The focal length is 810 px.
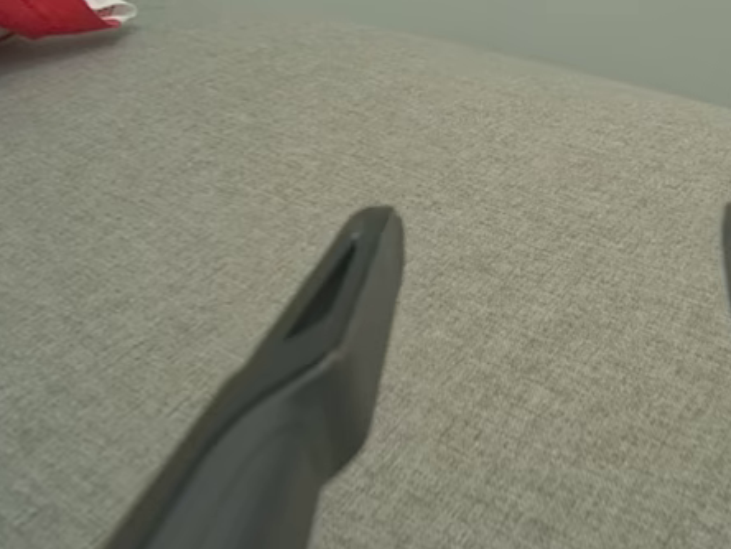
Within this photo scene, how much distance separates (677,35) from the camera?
59.3 cm

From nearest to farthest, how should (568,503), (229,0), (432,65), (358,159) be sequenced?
(568,503), (358,159), (432,65), (229,0)

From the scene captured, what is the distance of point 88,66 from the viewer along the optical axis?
38.6 centimetres

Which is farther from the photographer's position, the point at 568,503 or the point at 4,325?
the point at 4,325

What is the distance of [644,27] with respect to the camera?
1.999ft

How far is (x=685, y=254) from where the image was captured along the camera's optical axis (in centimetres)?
22.0

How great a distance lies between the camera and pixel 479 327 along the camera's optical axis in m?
0.21

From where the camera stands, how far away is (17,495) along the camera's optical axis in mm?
195

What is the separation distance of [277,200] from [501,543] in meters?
0.14

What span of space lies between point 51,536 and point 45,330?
67mm

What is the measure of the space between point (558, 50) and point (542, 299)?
0.52 m

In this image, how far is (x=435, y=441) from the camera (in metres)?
0.18

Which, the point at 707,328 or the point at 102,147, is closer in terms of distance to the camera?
the point at 707,328

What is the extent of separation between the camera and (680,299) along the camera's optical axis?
205 mm

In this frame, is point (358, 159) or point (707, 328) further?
point (358, 159)

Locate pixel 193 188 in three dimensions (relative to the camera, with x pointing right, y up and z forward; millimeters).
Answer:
(-55, 29, 282)

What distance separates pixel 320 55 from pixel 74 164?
124 mm

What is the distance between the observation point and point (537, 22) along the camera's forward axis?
67.9 centimetres

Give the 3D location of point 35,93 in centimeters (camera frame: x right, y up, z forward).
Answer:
(-13.6, 7.7, 36.5)

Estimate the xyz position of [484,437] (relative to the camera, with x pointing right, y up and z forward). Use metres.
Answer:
(0.027, -0.035, 0.181)

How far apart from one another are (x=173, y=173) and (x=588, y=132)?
14.5cm

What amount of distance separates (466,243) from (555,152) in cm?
6.4

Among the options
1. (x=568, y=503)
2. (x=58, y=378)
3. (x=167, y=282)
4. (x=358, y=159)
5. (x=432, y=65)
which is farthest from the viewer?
(x=432, y=65)
